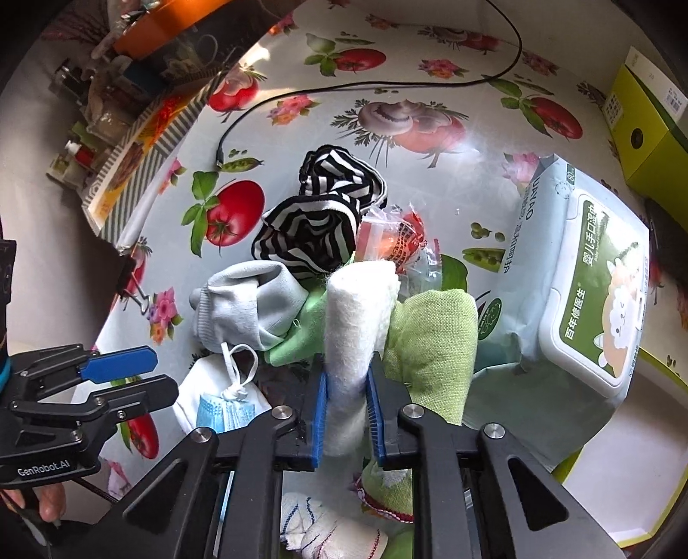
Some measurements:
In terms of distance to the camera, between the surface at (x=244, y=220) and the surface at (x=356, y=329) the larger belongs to the surface at (x=244, y=220).
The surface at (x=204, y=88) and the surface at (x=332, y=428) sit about 17.8 inches from each other.
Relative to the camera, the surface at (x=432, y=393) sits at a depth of 4.0 inches.
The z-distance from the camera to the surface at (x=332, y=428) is 4.6 inches.
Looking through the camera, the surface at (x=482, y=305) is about 6.0 inches away.
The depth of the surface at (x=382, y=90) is 8.5 inches.
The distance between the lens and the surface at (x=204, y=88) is 10.5 inches.
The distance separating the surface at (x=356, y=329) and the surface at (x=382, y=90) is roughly 10.1 inches.
